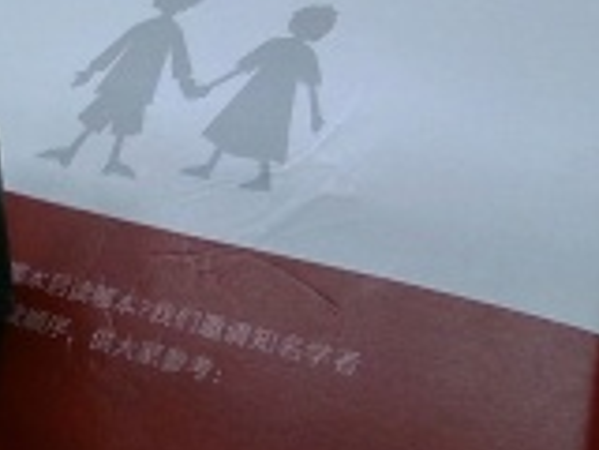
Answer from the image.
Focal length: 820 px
The range offset of point x=226, y=24 beyond point x=394, y=373 is 2.9 cm.
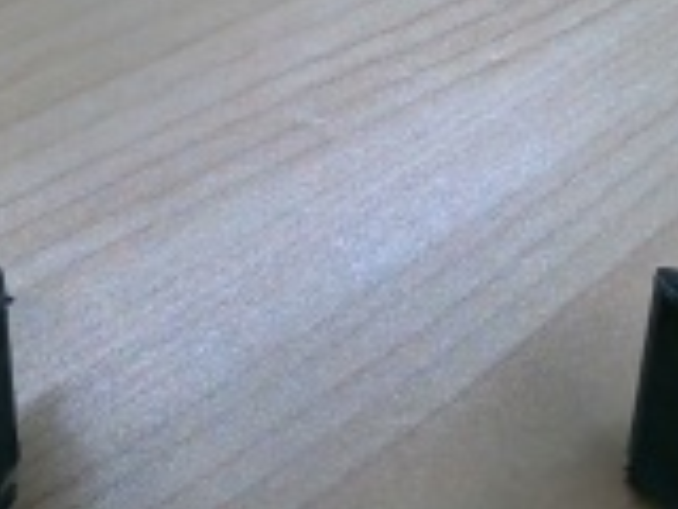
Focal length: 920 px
The range offset of point x=23, y=48 beyond point x=358, y=426 is 2.5 cm.
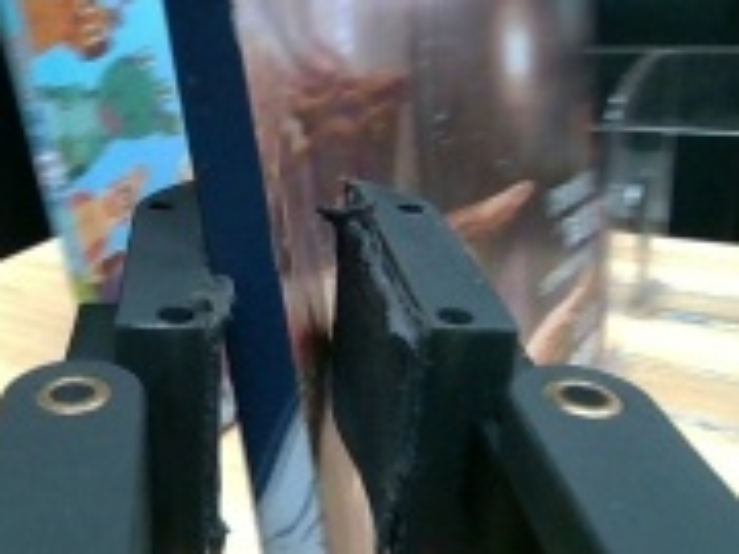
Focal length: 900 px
The range offset of point x=34, y=137 beyond point x=174, y=375 is 20.8 cm.
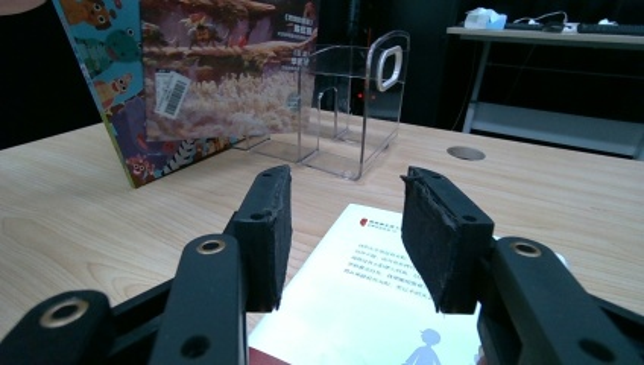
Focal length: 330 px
The range offset of point x=61, y=266 beyond point x=254, y=341 is 9.6 cm.
